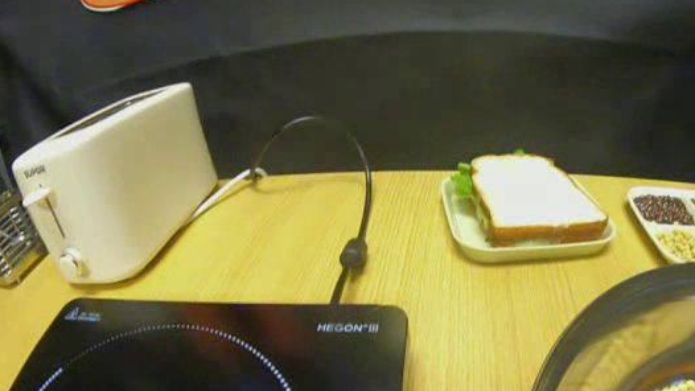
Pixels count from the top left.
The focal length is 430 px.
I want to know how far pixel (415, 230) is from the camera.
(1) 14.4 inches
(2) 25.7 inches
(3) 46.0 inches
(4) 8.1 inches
1

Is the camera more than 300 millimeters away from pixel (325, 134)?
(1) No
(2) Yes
2

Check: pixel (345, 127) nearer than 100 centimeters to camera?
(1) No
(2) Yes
2

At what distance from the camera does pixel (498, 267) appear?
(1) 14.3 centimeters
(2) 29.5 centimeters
2

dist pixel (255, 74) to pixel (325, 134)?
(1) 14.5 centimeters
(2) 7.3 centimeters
1

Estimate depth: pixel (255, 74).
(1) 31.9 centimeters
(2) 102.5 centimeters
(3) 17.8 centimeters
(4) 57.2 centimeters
4

